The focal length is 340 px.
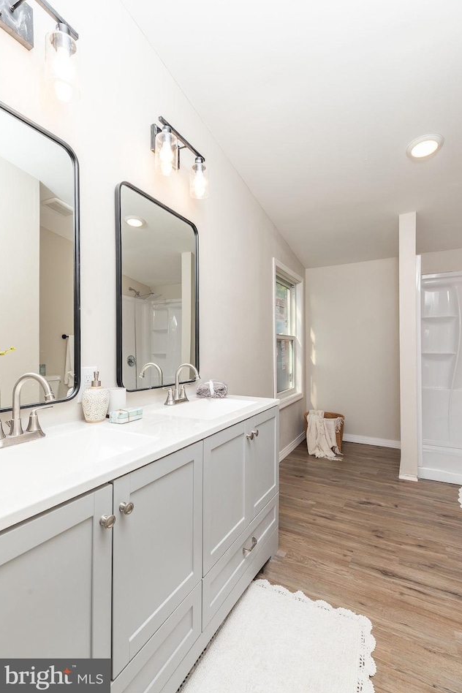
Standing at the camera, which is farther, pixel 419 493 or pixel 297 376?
pixel 297 376

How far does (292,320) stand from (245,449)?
2793 mm

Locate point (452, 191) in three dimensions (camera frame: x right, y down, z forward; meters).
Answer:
(1.72, -1.20, 2.61)

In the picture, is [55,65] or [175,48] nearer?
[55,65]

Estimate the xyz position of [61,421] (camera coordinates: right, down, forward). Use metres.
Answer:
(-0.60, 0.26, 1.19)

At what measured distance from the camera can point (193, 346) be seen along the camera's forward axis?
1.93 meters

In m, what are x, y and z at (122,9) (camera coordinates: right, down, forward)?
(-0.48, -1.49, 1.48)

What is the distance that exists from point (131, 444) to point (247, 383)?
159 cm

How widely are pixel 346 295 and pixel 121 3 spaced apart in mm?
3304

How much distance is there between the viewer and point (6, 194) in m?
1.04

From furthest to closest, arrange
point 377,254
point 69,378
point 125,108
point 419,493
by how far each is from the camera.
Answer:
point 377,254, point 419,493, point 125,108, point 69,378

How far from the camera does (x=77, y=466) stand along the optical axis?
3.33 ft

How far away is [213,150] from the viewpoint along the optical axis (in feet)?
7.25

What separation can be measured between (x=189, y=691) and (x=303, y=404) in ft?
10.7

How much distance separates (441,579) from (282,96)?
2.66 meters

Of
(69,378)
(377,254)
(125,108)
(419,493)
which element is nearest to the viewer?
(69,378)

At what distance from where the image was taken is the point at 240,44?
5.27 ft

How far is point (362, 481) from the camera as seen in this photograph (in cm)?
285

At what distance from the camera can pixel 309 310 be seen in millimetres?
4266

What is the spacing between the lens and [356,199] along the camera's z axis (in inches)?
110

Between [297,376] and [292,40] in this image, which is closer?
[292,40]

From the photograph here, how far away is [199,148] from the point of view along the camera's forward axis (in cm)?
205

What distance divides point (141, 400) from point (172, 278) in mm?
659
